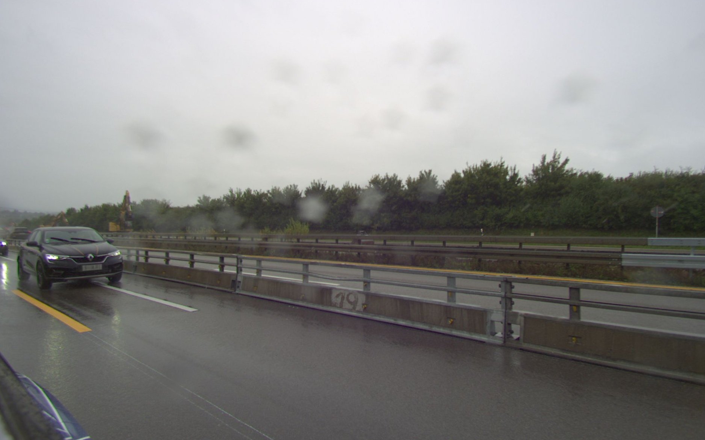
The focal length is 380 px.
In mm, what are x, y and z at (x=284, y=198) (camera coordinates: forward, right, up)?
(58304, -10554, 3176)

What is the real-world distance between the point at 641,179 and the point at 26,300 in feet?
134

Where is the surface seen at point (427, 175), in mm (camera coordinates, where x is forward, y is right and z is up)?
(44232, 8806, 5118)

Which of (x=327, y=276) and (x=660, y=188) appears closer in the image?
(x=327, y=276)

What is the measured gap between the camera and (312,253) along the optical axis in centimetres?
1871

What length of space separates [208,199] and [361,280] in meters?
71.1

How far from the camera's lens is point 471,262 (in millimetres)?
13686

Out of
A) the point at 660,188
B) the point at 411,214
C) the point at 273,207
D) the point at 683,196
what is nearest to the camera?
the point at 683,196

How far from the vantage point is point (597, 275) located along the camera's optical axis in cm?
1047

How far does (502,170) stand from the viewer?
1557 inches

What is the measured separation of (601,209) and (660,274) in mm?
24320

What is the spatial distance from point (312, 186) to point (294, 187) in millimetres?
4894

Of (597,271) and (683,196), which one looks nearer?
(597,271)

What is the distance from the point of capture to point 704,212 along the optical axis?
2750 cm

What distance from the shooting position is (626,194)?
3103 centimetres

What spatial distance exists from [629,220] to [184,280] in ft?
111

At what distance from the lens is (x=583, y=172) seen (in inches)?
1379

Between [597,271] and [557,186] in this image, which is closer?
[597,271]

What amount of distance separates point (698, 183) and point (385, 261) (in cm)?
3002

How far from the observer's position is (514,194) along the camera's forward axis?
3636 centimetres

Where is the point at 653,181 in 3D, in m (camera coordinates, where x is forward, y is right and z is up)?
(31.79, 25.31, 3.15)

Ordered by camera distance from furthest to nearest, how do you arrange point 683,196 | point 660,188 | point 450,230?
point 450,230 > point 660,188 > point 683,196

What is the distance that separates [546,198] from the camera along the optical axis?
3553cm
